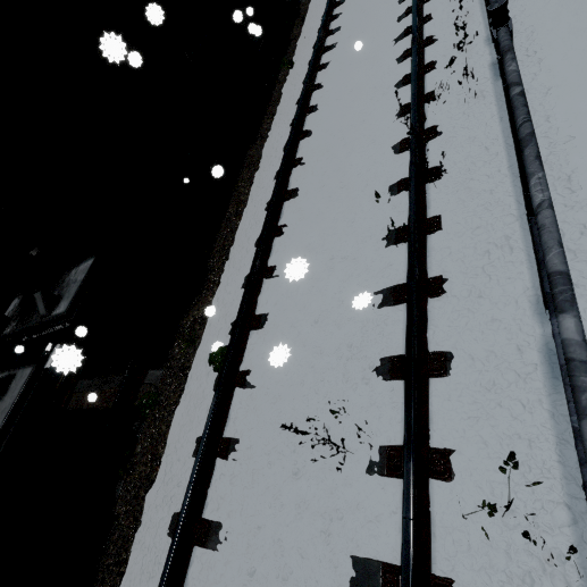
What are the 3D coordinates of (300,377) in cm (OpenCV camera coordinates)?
(6, 86, 363)

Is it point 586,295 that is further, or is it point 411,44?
point 411,44

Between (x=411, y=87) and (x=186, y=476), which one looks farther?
(x=411, y=87)

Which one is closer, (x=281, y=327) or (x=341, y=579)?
(x=341, y=579)

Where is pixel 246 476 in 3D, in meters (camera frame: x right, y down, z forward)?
(-0.44, 1.73, 3.30)

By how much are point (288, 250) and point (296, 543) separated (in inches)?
133

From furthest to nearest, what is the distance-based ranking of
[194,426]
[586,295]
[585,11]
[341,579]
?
[585,11]
[194,426]
[586,295]
[341,579]

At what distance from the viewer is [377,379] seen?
3.13 metres

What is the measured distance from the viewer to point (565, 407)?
2.36 m

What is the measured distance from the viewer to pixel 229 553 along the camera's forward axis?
294 cm

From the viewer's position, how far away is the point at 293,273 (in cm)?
208

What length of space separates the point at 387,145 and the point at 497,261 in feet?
8.35

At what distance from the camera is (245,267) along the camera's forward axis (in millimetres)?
5350

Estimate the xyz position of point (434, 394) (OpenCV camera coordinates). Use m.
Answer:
(1.07, 0.78, 2.80)

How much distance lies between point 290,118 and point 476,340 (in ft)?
20.0

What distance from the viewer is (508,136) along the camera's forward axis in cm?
398

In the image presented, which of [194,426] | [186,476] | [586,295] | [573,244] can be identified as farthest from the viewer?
[194,426]

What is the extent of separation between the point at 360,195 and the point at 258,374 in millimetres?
2580

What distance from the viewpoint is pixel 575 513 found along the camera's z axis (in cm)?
204

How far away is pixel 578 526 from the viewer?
201 cm

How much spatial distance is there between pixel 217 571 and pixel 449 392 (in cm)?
244

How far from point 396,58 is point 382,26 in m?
1.64

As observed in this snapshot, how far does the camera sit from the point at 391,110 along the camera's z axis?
17.8 feet
